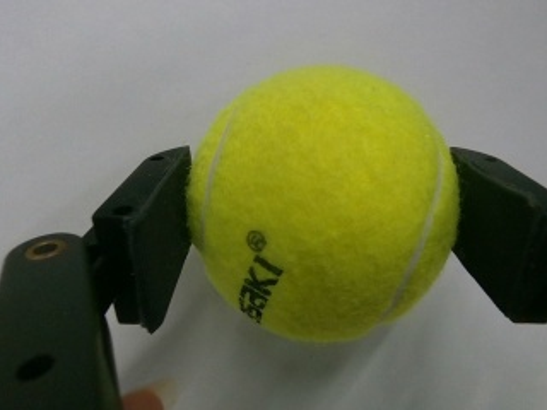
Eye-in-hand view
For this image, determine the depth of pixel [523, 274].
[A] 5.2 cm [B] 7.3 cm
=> B
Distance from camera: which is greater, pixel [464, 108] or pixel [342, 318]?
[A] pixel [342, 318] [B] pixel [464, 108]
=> B
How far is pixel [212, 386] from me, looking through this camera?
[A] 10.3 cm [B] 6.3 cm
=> A
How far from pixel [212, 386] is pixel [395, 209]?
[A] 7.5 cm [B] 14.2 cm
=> A
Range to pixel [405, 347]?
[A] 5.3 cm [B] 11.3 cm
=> B
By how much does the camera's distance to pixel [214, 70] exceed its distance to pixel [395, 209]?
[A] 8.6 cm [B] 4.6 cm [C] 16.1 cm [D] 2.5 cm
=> A
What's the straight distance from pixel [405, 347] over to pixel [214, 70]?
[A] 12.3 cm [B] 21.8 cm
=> A
